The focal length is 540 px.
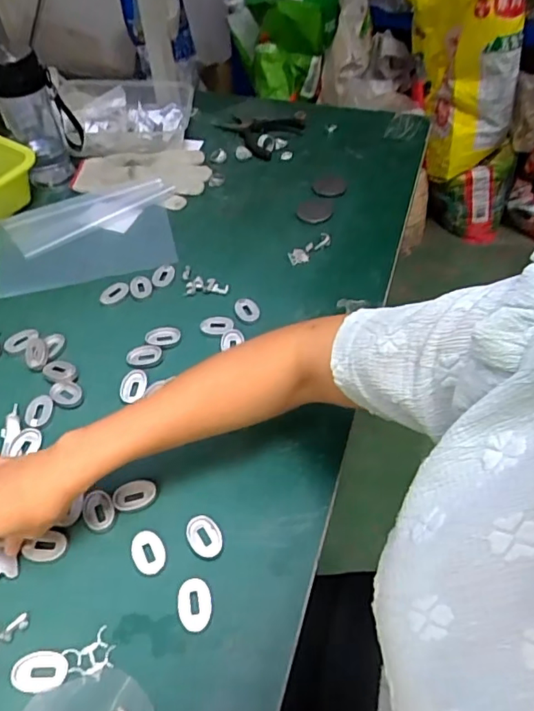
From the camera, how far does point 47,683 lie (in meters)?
0.406

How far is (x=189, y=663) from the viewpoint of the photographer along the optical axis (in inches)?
16.22

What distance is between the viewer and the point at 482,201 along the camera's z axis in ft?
5.973

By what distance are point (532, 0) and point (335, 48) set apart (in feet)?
1.895

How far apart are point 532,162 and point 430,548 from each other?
1697 mm

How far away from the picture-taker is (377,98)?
5.868ft

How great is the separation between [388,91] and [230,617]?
181.2 cm

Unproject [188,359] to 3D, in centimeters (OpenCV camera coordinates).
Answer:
(-8.7, 0.4, 60.3)

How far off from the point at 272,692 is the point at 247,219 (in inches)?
22.34

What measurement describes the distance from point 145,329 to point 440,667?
46.1 centimetres

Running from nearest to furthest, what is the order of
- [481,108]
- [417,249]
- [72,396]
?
[72,396]
[481,108]
[417,249]

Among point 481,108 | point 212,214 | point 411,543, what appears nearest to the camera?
point 411,543

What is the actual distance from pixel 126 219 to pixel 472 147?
1302 mm

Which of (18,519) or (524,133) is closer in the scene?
(18,519)

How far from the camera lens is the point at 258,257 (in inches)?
27.30

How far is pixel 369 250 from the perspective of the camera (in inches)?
27.19

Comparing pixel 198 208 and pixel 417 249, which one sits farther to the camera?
pixel 417 249

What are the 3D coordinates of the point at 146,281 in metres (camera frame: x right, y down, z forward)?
(-0.148, -0.092, 0.667)

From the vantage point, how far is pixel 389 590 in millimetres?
292

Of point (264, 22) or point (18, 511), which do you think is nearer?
point (18, 511)

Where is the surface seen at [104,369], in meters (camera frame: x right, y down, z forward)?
(-0.175, 0.015, 0.588)

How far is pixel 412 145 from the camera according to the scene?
2.804ft

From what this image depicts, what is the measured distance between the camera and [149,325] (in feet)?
2.044
